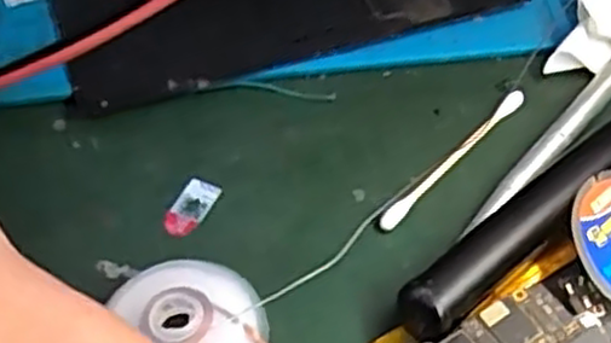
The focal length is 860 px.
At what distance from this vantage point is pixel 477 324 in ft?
0.733

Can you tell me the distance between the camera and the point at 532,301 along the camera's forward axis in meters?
0.226

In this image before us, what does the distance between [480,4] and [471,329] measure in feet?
0.439

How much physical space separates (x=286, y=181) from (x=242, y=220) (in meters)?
0.018

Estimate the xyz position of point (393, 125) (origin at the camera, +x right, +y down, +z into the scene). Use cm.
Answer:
(2.9, -1.5, 28.0)

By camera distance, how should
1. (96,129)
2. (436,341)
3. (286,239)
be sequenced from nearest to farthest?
(436,341), (286,239), (96,129)

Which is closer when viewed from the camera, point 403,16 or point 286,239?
point 286,239

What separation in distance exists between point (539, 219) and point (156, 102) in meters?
0.128

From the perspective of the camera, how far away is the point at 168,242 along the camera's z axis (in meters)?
0.255

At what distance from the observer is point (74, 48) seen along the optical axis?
0.851 feet

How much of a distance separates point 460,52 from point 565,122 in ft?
0.155

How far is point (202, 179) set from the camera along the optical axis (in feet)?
0.872

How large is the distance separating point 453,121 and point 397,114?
0.060ft

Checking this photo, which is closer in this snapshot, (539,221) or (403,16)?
(539,221)

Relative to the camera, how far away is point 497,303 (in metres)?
0.225

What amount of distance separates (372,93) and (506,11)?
61 mm

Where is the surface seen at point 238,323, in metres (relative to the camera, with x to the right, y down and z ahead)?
(-0.018, 0.041, 0.232)

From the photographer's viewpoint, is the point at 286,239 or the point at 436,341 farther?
the point at 286,239

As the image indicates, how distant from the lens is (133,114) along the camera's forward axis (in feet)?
0.925

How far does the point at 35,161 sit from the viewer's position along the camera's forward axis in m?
0.272

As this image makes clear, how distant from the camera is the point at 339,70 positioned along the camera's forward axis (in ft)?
0.961

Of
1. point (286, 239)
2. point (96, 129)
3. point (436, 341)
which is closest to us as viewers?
point (436, 341)

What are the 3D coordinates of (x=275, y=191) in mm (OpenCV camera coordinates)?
(-9, 6, 262)
